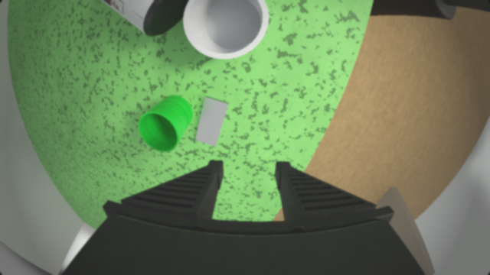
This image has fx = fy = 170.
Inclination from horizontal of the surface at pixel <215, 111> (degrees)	0°
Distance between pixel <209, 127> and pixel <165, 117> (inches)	2.9 inches
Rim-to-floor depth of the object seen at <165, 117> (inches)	1.9 inches
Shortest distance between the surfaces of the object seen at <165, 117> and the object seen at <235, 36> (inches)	3.1 inches
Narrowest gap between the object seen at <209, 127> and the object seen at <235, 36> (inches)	2.4 inches
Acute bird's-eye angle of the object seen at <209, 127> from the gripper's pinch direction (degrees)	71°
